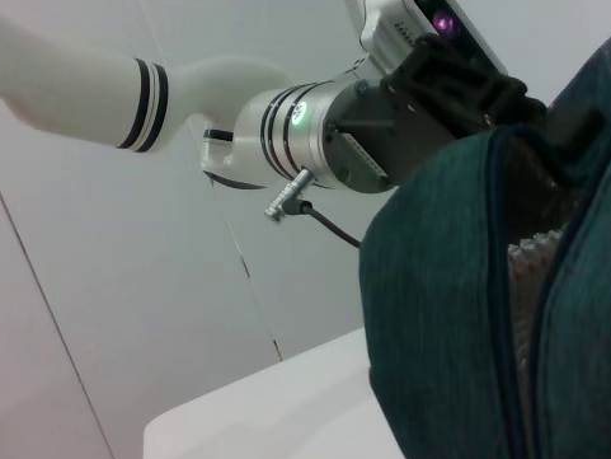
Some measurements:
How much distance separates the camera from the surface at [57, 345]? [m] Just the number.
1.50

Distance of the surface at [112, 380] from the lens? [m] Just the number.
1.52

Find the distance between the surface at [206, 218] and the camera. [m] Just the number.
1.48

